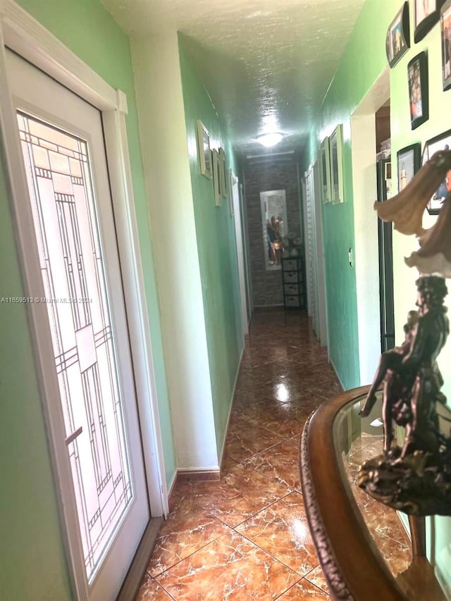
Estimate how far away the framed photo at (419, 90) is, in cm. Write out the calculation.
Edges: (417, 54), (418, 127)
Physical size: about 22.4 cm
Size in the image = sqrt((418 - 417)^2 + (127 - 54)^2) = 73 px
Focal length: about 420 px
Distance from the camera = focal length * physical size / size in the image = 420 * 22.4 / 73 = 128.9 cm
